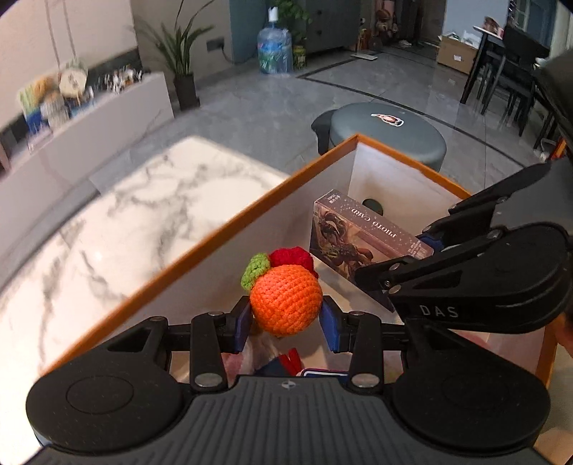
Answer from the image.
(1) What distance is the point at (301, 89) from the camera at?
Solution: 158.0 centimetres
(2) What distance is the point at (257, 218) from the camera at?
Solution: 15.5 centimetres
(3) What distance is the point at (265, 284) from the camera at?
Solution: 13.5 centimetres
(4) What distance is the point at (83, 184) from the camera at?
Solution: 101.7 centimetres
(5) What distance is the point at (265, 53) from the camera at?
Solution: 163.5 centimetres
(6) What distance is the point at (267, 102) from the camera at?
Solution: 143.5 centimetres
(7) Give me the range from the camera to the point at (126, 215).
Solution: 30.2 centimetres
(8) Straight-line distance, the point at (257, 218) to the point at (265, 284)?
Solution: 4.1 centimetres
